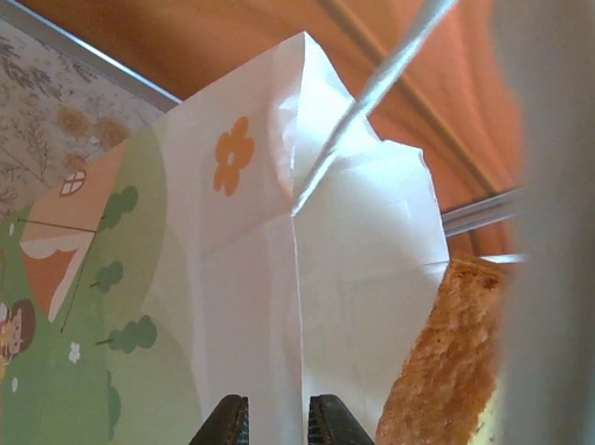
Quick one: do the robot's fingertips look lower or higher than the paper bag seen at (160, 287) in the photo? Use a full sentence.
In the photo, the robot's fingertips appear lower than the paper bag seen at (160, 287).
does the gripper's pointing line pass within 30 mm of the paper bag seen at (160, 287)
No.
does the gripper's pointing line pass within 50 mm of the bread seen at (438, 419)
No.
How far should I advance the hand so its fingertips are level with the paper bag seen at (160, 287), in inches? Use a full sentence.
The gripper's remaining advance to be level with the paper bag seen at (160, 287) is 2.8 in.
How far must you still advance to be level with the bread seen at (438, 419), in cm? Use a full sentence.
The along-axis distance from the fingertips to the bread seen at (438, 419) works out to 6.8 cm.
